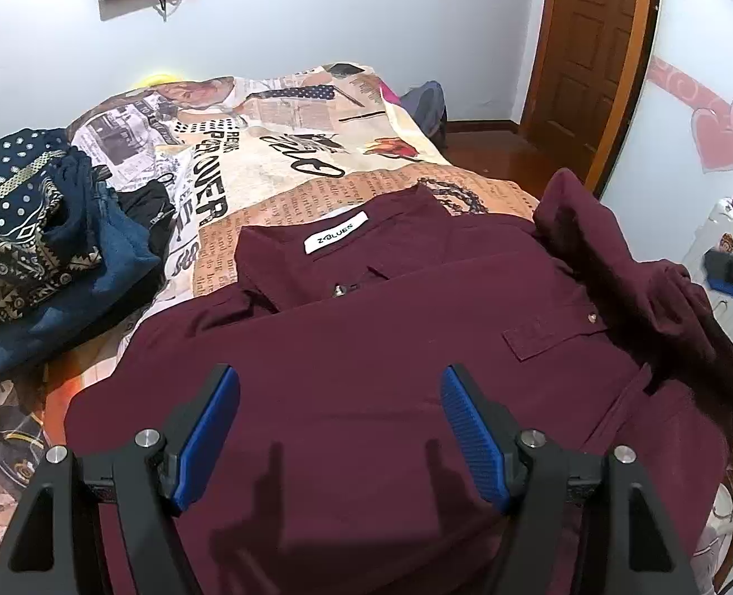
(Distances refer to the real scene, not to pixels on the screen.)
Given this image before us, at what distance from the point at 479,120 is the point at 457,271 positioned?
206.8 centimetres

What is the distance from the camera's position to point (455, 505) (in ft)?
0.48

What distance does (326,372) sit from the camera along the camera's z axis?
20.4cm

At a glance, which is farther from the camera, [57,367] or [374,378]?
[57,367]

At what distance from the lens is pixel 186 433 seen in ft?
0.24

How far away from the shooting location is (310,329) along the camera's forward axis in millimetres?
224

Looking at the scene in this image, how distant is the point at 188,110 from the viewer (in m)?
0.54

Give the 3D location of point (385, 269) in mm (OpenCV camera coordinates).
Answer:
(14, -21, 250)

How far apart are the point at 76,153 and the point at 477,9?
75.98 inches

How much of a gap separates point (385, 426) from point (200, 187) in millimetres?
354

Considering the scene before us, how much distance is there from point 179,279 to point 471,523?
12.18 inches

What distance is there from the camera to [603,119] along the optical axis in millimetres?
1305

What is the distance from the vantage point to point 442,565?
4.73 inches

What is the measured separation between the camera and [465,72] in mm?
1562

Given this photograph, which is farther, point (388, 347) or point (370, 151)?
point (370, 151)

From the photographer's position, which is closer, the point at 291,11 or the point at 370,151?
the point at 370,151

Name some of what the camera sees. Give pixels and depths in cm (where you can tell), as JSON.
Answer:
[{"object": "wooden door", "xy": [595, 33]}, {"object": "bed", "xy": [285, 157], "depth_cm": 37.7}]

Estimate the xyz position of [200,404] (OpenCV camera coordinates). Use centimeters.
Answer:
(-4.6, 3.1, 8.6)
